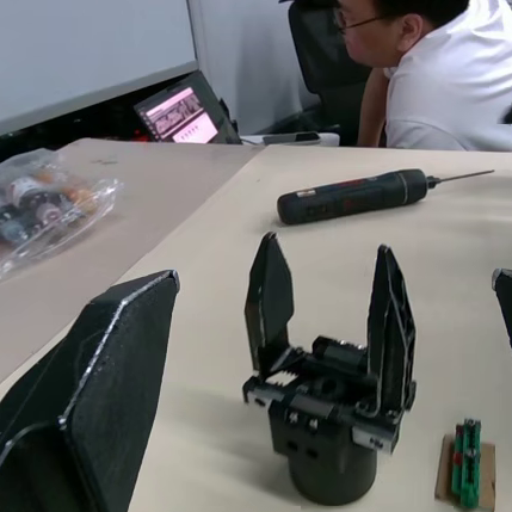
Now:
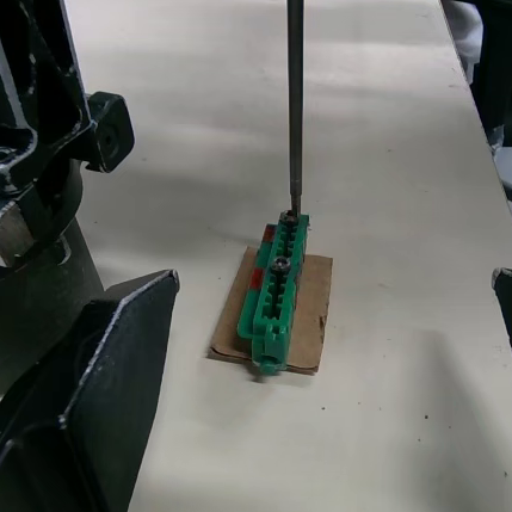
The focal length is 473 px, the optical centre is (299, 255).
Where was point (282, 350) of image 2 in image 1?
[476, 500]
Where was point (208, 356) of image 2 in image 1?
[436, 497]
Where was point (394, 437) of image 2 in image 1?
out of view
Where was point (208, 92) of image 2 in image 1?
hidden
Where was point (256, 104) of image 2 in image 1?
[434, 334]
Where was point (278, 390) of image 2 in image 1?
out of view
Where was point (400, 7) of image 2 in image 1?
out of view
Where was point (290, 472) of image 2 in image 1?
out of view
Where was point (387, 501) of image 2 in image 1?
out of view
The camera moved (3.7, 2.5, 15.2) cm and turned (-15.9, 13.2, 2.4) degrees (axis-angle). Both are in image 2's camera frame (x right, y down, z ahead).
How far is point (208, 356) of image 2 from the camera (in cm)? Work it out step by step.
In image 1: (436, 497)
Lens distortion: small
With the camera's turn undone = (436, 497) rotated by (15.9, -13.2, -2.4) degrees = (322, 340)
Shift in x = 322 − 208 = 114 px
Pixels from centre = 322 − 299 = 23 px
Depth = (focal length × move right − pixels from centre × move ahead) / shift = (473 × 3.7 − 23 × 15.2) / 114 = (1750.1 − 349.6) / 114 = 1400.5 / 114 = 12.3 cm
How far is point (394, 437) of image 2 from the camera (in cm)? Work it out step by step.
In image 1: out of view, so can't triangulate
Depth ≈ 10.7 cm
